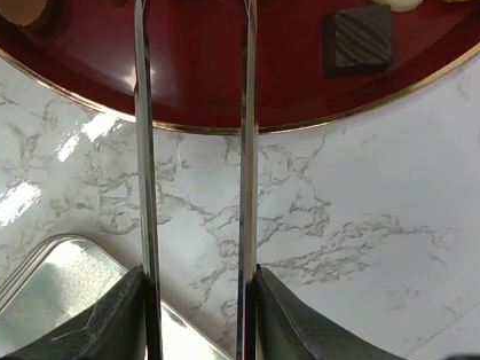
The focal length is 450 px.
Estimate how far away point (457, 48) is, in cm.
17.3
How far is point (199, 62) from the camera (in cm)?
19.3
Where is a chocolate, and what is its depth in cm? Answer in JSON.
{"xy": [356, 33], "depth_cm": 17.6}
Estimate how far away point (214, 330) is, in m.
0.215
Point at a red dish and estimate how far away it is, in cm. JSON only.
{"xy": [81, 56], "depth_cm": 19.3}
